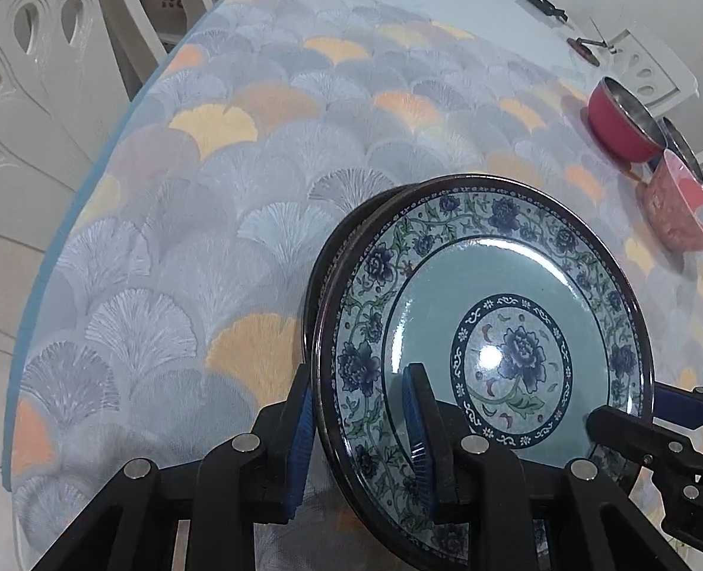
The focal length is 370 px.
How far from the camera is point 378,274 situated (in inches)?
5.24

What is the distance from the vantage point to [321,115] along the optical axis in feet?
0.744

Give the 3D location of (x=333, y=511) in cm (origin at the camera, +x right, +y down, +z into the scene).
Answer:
(-0.9, 9.9, 13.8)

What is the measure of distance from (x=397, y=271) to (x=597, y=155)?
1.170ft

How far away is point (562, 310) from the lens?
6.37 inches

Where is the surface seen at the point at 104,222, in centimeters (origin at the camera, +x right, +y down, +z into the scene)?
(-13.0, -3.3, 15.8)

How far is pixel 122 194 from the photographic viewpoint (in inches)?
6.55

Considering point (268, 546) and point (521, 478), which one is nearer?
point (521, 478)

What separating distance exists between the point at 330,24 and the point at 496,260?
284mm

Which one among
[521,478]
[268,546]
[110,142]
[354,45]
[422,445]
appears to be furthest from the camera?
[354,45]

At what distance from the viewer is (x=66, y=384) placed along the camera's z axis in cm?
12.4

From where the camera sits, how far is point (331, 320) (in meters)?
0.117

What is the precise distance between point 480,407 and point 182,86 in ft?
0.858

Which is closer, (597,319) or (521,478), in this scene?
(521,478)

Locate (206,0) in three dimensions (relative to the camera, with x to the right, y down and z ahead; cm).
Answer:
(-21.2, -41.0, 37.6)

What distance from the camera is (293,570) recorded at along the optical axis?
12.3 centimetres

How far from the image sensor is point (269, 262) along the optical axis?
17.7 cm

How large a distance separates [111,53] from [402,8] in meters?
0.339

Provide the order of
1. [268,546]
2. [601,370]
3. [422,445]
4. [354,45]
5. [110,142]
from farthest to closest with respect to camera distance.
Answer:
[354,45] > [110,142] > [601,370] > [268,546] > [422,445]

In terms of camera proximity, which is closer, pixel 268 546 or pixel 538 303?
pixel 268 546

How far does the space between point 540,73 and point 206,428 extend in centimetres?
51.3

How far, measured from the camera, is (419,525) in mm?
104

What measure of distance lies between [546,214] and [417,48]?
0.248 meters
